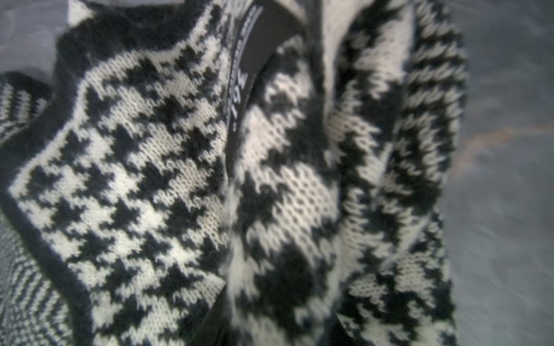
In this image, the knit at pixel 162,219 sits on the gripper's left.
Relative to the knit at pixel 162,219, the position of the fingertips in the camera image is lower.
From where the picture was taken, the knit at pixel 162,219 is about 4.9 inches away.
